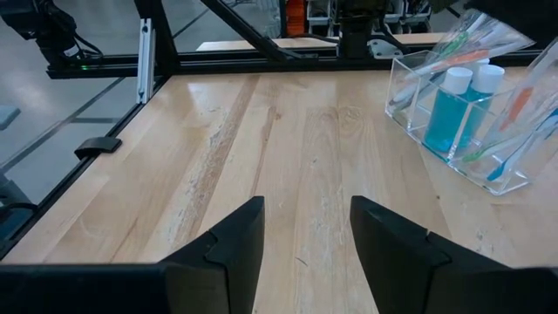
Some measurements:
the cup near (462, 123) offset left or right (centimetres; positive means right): 17.2
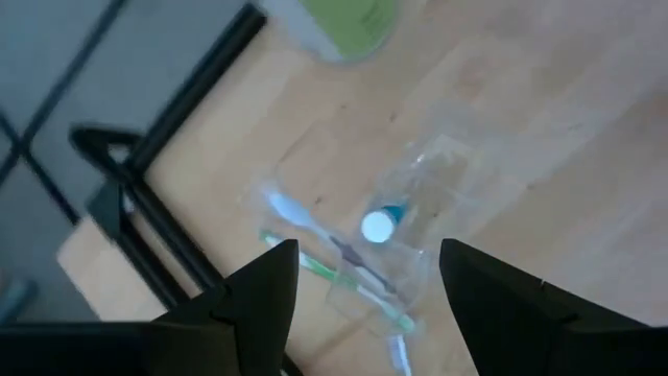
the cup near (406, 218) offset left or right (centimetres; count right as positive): 5.8
